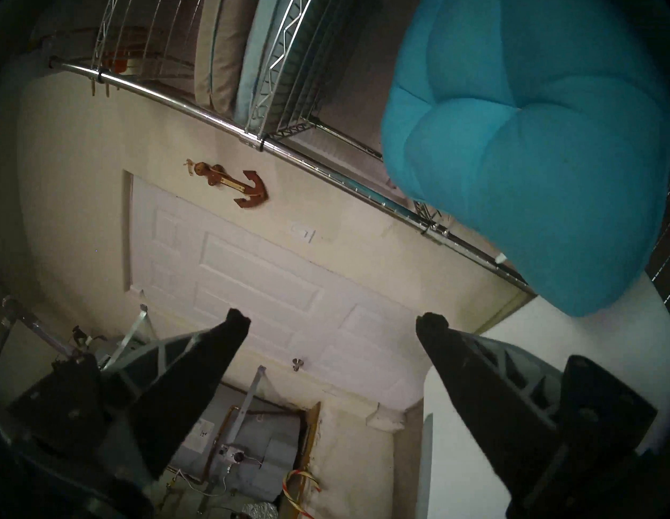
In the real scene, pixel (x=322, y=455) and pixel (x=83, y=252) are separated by 1.9 m, point to point.
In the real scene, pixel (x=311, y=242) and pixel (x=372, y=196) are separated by 0.7 m, point to point.
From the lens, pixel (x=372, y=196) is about 0.4 m away.
